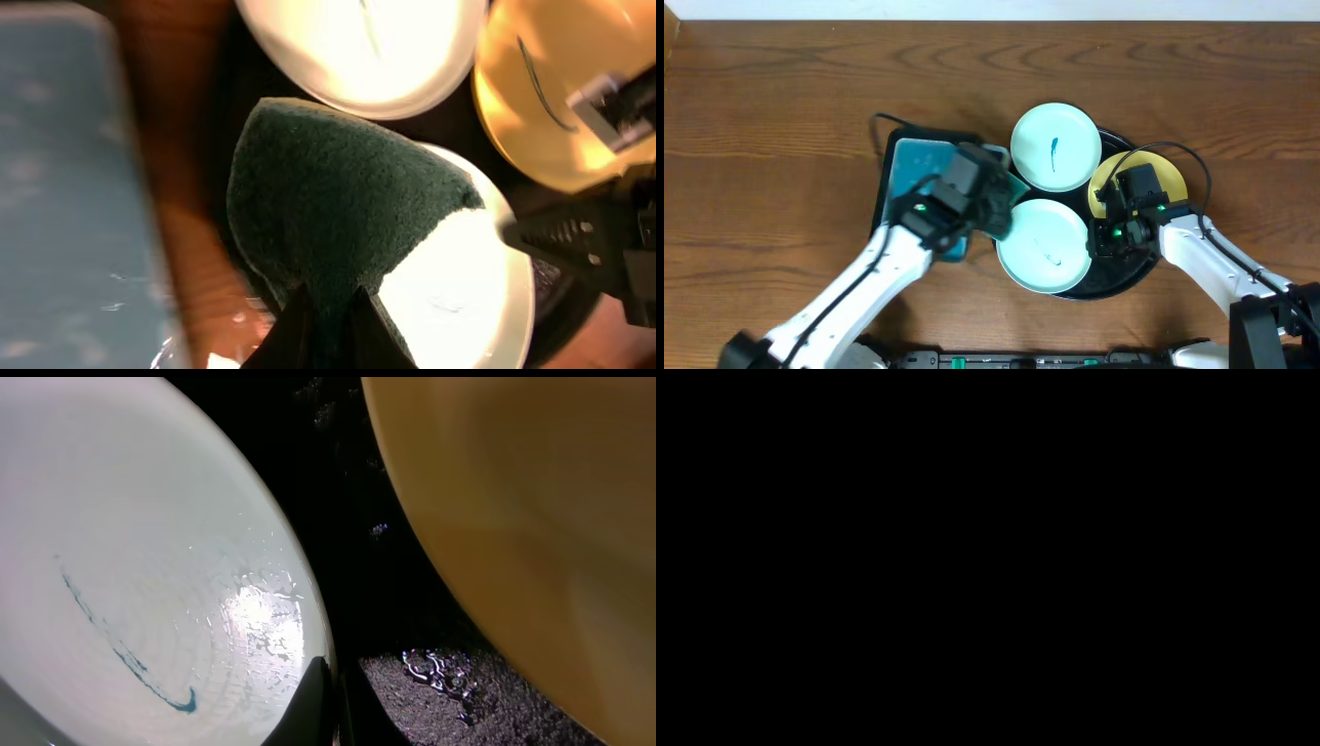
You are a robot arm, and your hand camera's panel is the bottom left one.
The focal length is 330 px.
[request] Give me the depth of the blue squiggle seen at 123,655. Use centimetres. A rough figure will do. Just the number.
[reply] 12
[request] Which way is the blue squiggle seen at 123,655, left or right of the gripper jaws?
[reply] left
